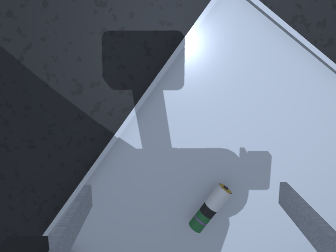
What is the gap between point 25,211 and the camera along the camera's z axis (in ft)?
0.97

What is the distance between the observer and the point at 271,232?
295 mm

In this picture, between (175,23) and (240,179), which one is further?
(240,179)

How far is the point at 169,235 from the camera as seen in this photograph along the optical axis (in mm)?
297

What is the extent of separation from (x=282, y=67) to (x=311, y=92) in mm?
35

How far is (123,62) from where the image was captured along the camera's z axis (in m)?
0.26

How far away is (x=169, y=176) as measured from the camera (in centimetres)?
28.1

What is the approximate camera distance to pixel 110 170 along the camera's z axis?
0.920 feet

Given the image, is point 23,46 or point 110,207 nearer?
point 23,46

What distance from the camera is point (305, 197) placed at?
0.28 metres

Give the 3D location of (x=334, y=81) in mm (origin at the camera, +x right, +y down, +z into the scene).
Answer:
(144, -39, 257)

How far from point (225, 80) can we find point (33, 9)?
0.17 meters

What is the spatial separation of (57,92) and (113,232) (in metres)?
0.15

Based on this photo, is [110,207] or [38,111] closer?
[38,111]

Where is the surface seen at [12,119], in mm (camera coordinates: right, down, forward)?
(-142, -7, 272)

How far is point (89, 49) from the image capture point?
0.26 meters

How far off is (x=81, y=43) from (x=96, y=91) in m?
0.04
